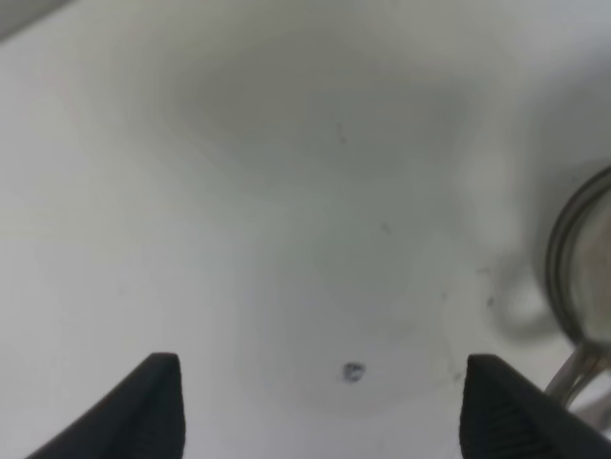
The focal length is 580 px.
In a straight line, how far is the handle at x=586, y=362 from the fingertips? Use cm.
~14.7cm
